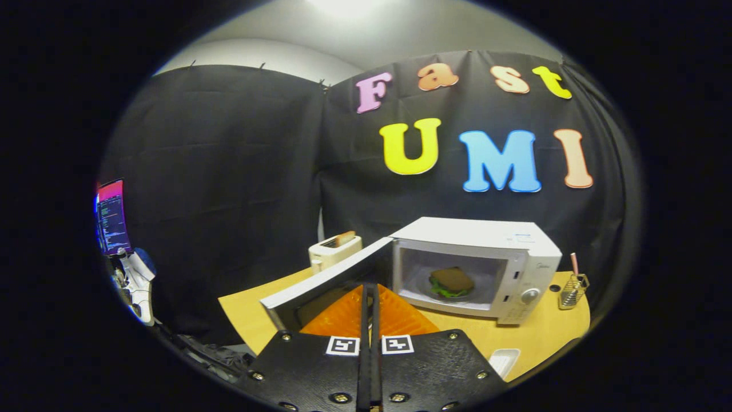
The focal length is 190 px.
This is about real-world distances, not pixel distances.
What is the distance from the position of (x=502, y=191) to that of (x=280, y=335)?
2.750ft

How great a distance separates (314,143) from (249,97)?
1.903ft

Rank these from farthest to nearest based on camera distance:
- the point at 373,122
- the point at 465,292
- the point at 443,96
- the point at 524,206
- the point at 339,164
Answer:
the point at 339,164 > the point at 373,122 > the point at 443,96 > the point at 524,206 > the point at 465,292

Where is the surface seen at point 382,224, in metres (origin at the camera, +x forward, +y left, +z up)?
(1.003, -0.061, -0.063)

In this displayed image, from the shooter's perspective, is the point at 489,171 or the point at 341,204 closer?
the point at 489,171

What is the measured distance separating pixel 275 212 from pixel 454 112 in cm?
110.7

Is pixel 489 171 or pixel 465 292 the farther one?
pixel 489 171

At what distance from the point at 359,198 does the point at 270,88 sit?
3.248 ft

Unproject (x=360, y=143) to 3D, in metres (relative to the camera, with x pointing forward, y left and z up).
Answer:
(1.011, 0.063, 0.466)

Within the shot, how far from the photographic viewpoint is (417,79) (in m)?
0.745

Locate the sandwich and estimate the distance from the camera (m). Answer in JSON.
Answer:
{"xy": [451, 282], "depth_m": 0.446}

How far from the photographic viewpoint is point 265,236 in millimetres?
929

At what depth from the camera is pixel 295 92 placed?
35.27 inches

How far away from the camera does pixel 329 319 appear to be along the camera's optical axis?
9.2cm

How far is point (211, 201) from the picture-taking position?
0.665m

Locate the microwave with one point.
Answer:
(480, 266)

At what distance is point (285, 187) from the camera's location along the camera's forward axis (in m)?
1.002

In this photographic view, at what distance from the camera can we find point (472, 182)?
709mm

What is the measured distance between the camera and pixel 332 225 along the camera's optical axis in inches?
47.79
